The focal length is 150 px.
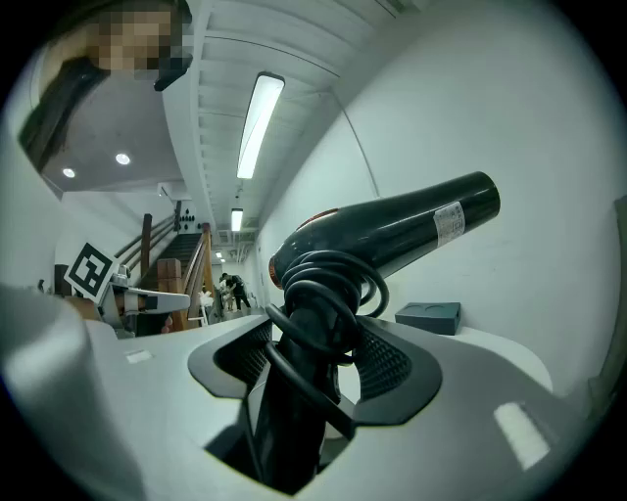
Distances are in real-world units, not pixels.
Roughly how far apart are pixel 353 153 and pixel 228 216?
321.8 cm

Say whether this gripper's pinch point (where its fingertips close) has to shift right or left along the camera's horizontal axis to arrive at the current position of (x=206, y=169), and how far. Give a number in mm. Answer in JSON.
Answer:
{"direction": "left", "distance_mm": 1472}

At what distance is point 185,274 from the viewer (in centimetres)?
131.1

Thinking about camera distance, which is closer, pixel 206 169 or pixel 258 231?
pixel 206 169

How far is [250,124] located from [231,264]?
4355 mm

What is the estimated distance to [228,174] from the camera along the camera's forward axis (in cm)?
186.0

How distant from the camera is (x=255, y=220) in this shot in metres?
3.713

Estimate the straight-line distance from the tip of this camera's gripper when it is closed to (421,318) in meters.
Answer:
0.550

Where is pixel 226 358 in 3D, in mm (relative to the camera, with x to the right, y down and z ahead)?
(-44, 58, 58)

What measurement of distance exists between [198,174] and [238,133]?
762mm

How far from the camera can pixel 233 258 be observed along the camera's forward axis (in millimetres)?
4348

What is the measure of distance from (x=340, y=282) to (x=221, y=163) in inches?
88.58

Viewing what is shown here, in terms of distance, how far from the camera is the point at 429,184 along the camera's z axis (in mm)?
493

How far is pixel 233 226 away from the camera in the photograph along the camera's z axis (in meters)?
2.985

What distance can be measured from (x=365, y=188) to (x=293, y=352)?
2.868ft

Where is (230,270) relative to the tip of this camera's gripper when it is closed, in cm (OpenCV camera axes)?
(-263.4, 73.0, 418.4)

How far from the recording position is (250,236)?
3979 millimetres

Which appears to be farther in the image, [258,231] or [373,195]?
[258,231]

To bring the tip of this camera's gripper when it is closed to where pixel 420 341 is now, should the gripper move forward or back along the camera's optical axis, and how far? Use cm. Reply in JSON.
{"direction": "back", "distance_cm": 4.9}

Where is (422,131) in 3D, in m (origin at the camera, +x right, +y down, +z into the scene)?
(0.474, -0.500, 0.460)

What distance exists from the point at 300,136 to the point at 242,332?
75.96 inches

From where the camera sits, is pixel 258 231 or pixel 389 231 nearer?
pixel 389 231

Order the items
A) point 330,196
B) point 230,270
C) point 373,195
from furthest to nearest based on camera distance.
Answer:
point 230,270
point 330,196
point 373,195

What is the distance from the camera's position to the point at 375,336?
7.6 cm

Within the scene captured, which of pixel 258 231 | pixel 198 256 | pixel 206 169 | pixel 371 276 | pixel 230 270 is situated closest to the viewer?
pixel 371 276

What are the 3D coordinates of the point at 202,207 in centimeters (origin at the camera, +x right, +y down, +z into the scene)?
(-202.0, -68.8, 225.8)

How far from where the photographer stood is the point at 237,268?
4398mm
